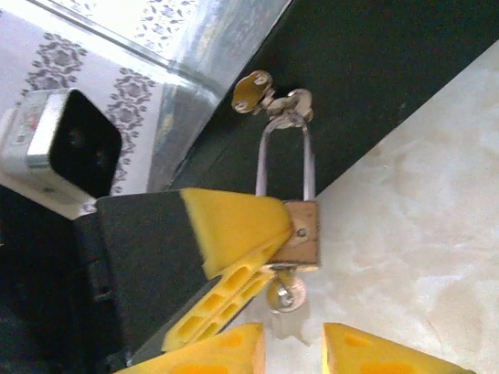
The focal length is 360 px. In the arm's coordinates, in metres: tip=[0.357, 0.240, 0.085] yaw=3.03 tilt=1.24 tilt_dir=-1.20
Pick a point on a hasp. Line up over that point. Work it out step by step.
Hasp: pixel (273, 99)
Spot straight below the gripper: (456, 361)
Error right in the picture ≈ -0.015 m
Error up in the picture ≈ 0.103 m
Picture right, in the arm's axes = (cos(yaw), sin(yaw)) = (cos(3.03), sin(3.03)) = (-0.994, 0.111)
Picture up, in the arm's axes = (-sin(yaw), cos(yaw)) = (-0.111, -0.994)
Move = error right × picture right + error up × picture up = -0.015 × (-0.994, 0.111) + 0.103 × (-0.111, -0.994) = (0.003, -0.104) m
Goal = tip + move = (0.357, 0.240) + (0.003, -0.104) = (0.360, 0.136) m
Distance to move = √(0.003² + (-0.104)²) = 0.104 m
Lined up before moving (within 0.02 m)? 0.104 ≥ 0.02, so no
